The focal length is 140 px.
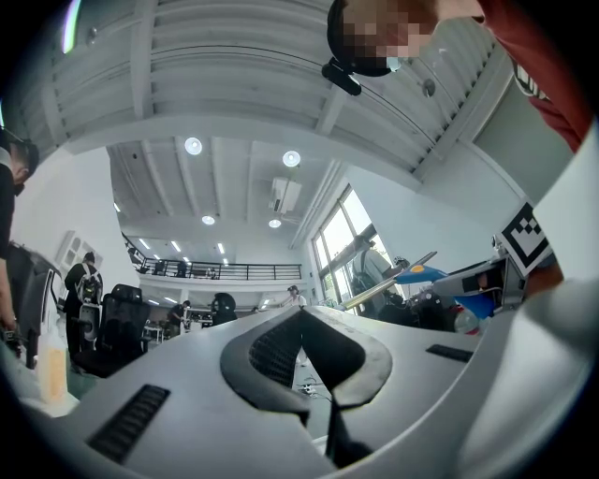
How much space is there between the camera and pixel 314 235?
6.88 m

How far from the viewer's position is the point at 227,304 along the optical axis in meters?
1.01

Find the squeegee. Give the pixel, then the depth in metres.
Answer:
[416,274], 0.203 metres

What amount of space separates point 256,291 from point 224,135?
19.733 ft

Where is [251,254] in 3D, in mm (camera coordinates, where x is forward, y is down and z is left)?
(6752, 865, 2343)

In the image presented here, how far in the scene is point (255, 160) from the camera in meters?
4.69

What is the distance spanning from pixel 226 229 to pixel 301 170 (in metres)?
4.67

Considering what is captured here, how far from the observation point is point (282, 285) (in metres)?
6.35

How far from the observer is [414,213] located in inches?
85.96

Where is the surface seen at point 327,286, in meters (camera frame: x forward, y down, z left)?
(5.523, 2.009, -1.144)

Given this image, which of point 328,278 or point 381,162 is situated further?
point 328,278

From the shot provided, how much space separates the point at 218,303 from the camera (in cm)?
103.5

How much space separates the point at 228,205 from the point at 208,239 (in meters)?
2.00

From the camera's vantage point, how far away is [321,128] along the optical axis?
126.8 cm

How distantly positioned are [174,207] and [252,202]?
406.6 cm

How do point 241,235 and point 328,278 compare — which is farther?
point 241,235

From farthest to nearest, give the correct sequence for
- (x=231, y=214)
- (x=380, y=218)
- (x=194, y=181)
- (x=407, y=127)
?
(x=231, y=214)
(x=194, y=181)
(x=380, y=218)
(x=407, y=127)

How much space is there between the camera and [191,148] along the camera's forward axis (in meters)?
3.04
